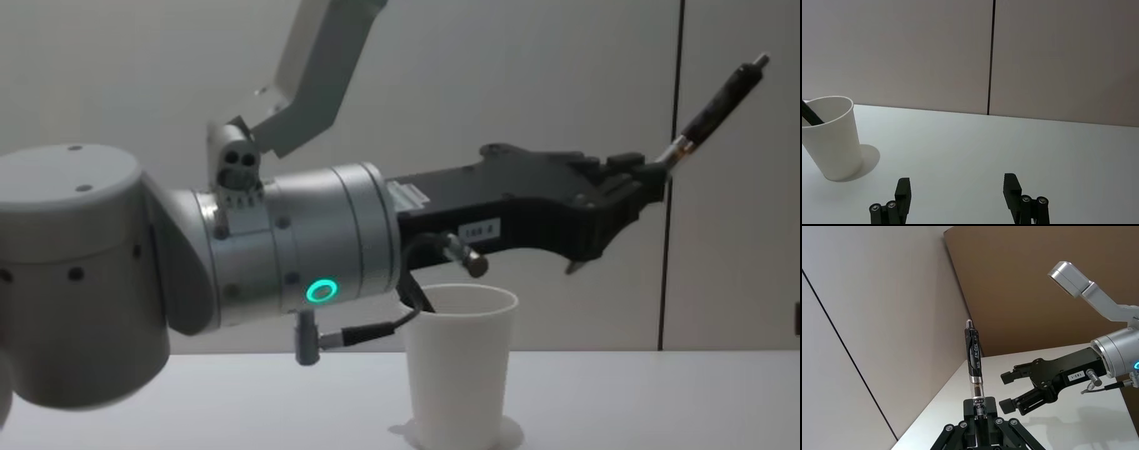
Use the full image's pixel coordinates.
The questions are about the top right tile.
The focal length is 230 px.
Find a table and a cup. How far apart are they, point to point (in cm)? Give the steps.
Table: pixel (999, 150), depth ≈ 41.5 cm
Cup: pixel (826, 138), depth ≈ 30.7 cm
Gap across the image ≈ 25.9 cm
Depth gap = 41.5 - 30.7 = 10.8 cm
Distance = √(gap across the image² + depth gap²) = √(25.9² + 10.8²) = 28.1 cm
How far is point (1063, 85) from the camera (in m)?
0.443
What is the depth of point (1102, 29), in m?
0.376
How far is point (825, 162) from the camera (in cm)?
33.4
